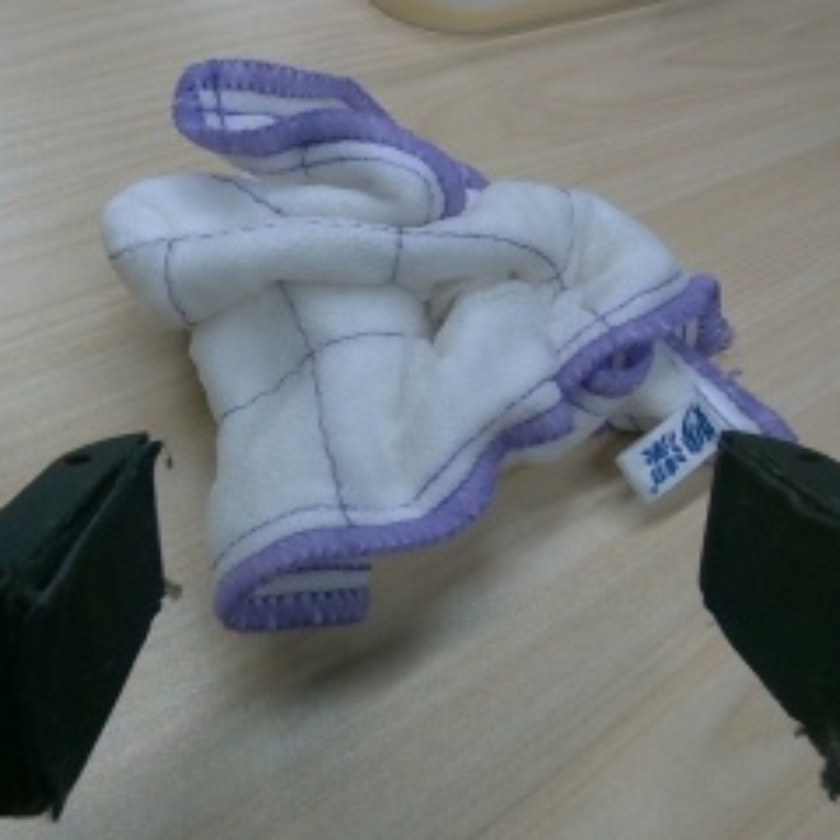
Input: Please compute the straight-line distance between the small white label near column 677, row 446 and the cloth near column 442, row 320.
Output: 6.1 centimetres
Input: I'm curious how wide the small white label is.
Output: 1.2 centimetres
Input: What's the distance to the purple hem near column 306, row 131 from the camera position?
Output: 15.5 centimetres
